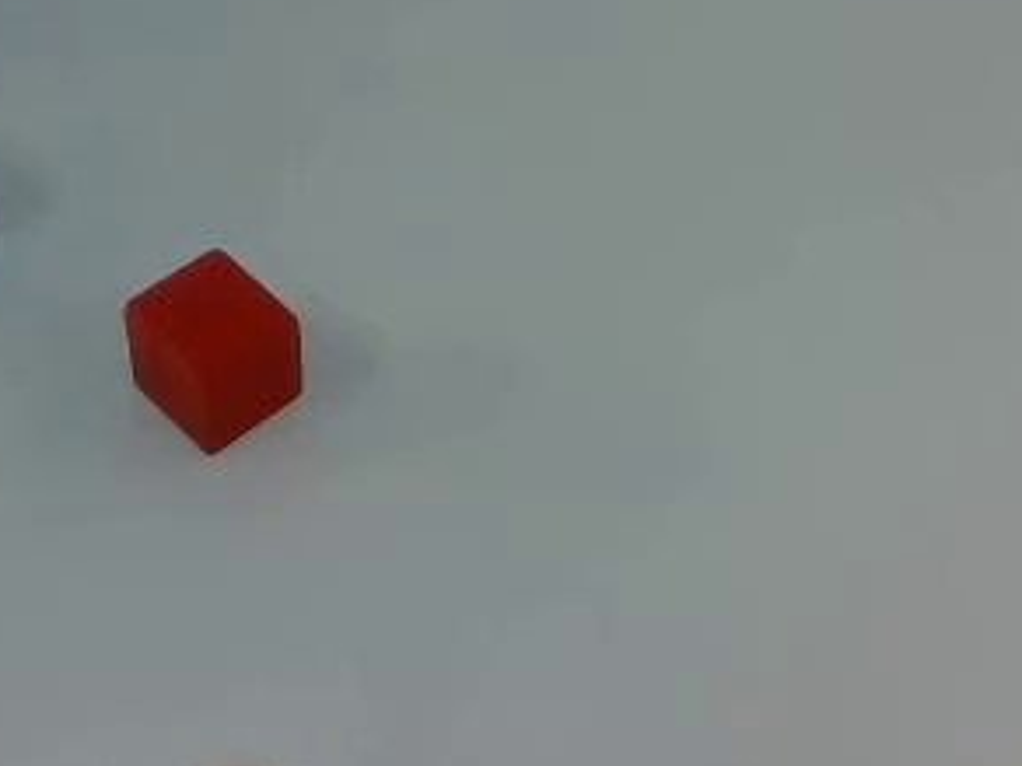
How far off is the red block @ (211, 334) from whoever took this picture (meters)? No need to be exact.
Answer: The range from the camera to the red block @ (211, 334) is 0.48 meters.
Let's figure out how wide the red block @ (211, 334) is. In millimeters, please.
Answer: To grasp the red block @ (211, 334), the gripper must open about 40 millimeters.
